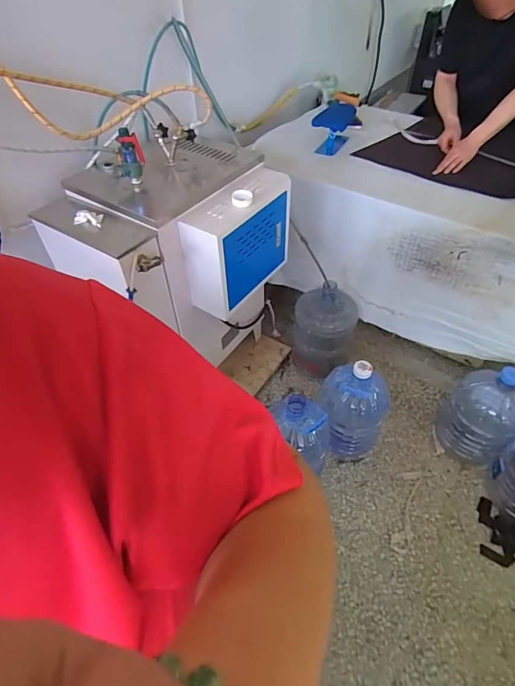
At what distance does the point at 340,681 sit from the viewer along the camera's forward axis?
3.826 ft

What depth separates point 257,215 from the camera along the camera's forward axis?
44.07 inches

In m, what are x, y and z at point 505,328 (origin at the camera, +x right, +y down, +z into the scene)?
(0.870, -0.059, 1.342)

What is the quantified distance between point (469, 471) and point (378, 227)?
3.359 ft

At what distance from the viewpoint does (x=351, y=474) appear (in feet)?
5.10

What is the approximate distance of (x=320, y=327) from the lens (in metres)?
1.56

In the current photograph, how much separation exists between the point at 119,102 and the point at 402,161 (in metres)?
1.22

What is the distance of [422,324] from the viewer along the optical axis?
1558mm

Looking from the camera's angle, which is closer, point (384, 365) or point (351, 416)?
point (351, 416)

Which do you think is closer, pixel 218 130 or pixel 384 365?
pixel 218 130

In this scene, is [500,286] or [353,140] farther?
[353,140]

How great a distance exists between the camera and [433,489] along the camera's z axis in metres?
1.51

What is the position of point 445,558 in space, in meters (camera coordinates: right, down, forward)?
(0.634, 0.712, 1.359)

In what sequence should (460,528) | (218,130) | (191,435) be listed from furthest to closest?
(218,130) > (460,528) > (191,435)

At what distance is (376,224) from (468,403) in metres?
0.72

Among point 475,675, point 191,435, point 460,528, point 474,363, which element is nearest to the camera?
point 191,435

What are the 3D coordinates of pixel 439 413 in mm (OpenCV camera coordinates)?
(782, 289, 1674)

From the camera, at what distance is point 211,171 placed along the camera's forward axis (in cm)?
118.6

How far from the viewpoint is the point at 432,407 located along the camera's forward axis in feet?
5.74

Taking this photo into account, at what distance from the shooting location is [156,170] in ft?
3.90

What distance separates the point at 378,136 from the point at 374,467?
1497 mm

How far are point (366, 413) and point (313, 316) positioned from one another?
1.455ft

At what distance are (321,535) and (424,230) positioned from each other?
1286 millimetres
